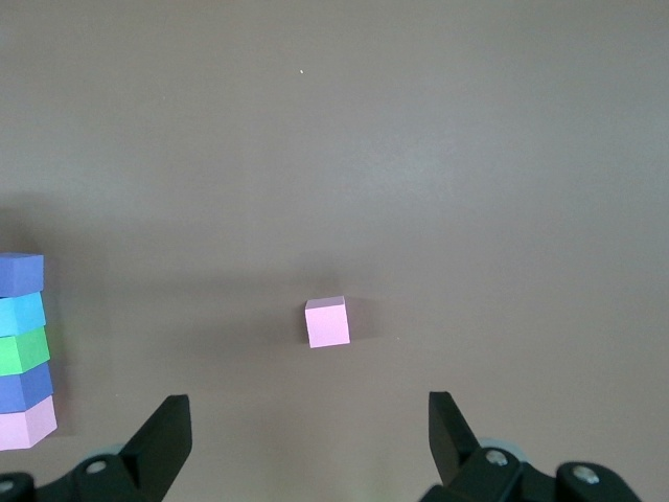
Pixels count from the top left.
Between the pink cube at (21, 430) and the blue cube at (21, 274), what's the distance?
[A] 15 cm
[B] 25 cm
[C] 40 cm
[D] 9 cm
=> [B]
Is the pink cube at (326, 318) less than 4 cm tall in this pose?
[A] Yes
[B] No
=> [B]
